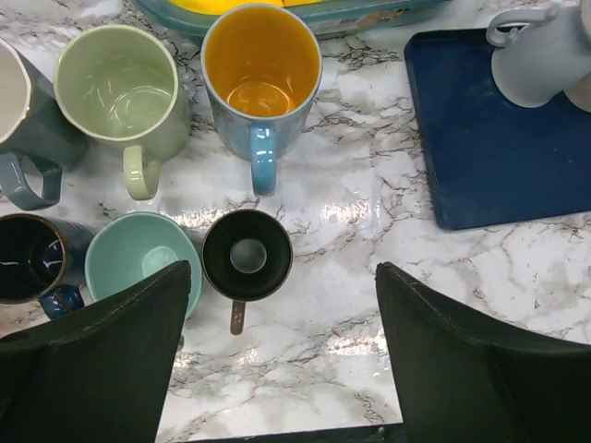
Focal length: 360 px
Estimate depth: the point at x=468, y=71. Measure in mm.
Roughly 393 mm from the viewpoint.
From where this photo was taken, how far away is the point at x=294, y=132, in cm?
About 29.5 cm.
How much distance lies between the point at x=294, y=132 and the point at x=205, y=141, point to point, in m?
~0.105 m
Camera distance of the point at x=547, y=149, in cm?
39.8 cm or so.
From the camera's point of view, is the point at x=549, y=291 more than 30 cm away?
yes
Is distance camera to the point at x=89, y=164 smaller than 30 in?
yes
